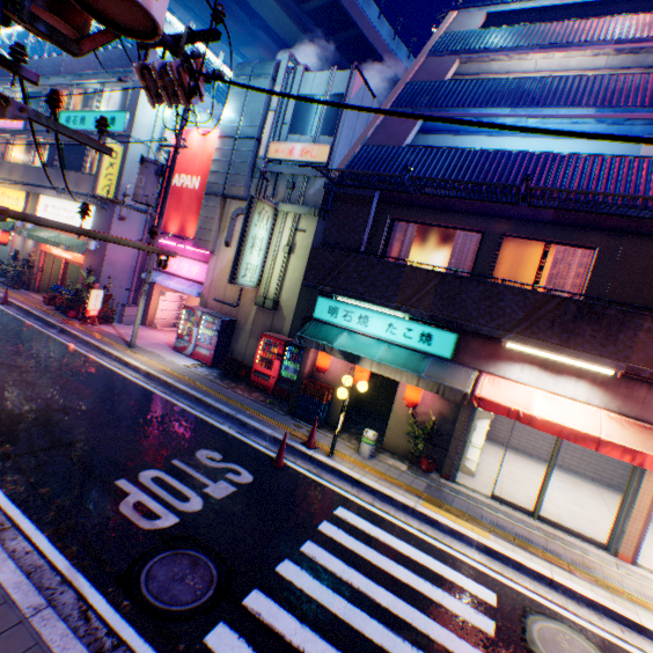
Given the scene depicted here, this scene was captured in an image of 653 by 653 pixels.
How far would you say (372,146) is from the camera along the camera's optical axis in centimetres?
1125

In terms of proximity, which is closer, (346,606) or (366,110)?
(366,110)

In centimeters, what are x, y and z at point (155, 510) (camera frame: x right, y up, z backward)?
(-299, -319, -648)

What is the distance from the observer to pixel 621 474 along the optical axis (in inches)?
532

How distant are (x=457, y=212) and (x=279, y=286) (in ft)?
23.7

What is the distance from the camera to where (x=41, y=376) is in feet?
34.1

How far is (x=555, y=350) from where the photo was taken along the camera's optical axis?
8.17 m

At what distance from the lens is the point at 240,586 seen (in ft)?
17.9

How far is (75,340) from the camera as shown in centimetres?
1434

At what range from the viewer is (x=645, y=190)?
7.90 metres

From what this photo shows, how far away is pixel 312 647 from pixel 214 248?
14.5 meters

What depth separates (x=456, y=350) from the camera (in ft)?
33.1

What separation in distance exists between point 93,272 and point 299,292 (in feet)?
33.3

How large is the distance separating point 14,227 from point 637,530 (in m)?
29.9

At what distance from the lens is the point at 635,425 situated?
8.31 m

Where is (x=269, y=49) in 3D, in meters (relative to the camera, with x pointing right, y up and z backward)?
(-5.18, 25.01, -32.47)

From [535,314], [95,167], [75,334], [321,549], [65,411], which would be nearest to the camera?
[321,549]

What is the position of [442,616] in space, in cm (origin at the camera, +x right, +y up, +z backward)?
(181, -451, -598)

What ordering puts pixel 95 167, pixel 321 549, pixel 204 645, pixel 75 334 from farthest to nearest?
pixel 95 167, pixel 75 334, pixel 321 549, pixel 204 645

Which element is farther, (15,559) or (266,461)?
(266,461)

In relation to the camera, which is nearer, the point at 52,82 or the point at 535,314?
the point at 535,314

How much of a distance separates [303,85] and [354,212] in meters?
7.88

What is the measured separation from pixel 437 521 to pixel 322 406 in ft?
15.0
